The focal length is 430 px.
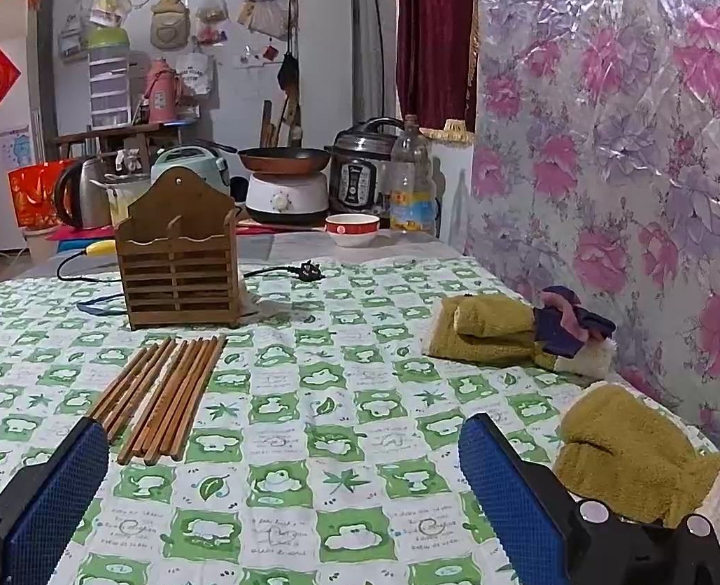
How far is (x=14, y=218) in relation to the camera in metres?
2.045

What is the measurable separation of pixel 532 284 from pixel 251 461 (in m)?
0.614

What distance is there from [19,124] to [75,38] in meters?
0.664

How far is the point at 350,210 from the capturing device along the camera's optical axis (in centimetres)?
112.3

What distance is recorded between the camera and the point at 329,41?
216.8 cm

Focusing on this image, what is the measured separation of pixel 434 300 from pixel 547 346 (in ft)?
0.765

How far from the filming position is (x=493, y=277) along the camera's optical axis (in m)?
0.726

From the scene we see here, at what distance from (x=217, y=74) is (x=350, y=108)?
0.841 metres

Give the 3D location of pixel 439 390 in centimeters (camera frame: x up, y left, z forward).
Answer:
(-9.1, -7.6, 39.2)

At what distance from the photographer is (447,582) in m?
0.198

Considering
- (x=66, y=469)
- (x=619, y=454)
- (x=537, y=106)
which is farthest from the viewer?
(x=537, y=106)

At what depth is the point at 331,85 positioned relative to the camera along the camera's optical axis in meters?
2.285

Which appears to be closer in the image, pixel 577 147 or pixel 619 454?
pixel 619 454

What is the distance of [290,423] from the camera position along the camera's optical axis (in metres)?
0.336

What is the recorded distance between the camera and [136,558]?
7.32 inches

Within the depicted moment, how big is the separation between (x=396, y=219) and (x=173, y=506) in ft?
2.762

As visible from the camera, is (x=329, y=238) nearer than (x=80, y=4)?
Yes

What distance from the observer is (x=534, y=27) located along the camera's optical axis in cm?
58.2

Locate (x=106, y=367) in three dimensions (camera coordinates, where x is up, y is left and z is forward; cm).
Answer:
(-8.0, 26.7, 39.7)

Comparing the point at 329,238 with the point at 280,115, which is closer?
the point at 329,238

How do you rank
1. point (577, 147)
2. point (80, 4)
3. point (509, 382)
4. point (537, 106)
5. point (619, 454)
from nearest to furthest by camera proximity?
point (619, 454)
point (509, 382)
point (577, 147)
point (537, 106)
point (80, 4)

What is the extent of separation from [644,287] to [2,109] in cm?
297.2

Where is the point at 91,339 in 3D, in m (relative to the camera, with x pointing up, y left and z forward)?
(-0.058, 0.326, 0.452)
